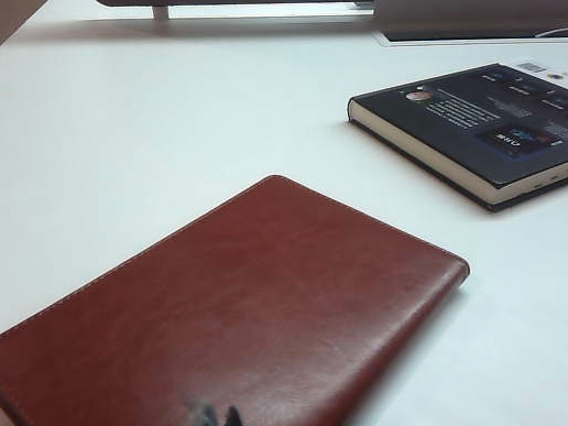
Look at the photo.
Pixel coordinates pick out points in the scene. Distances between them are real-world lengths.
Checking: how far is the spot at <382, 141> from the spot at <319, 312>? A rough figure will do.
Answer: 0.24 m
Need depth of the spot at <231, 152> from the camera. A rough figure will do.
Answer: 0.44 m
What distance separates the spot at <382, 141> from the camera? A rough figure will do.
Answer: 0.46 m
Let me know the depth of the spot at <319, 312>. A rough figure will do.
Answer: 0.25 m
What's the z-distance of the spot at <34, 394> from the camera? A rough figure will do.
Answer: 0.21 m
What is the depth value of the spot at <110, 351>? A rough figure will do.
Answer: 0.23 m
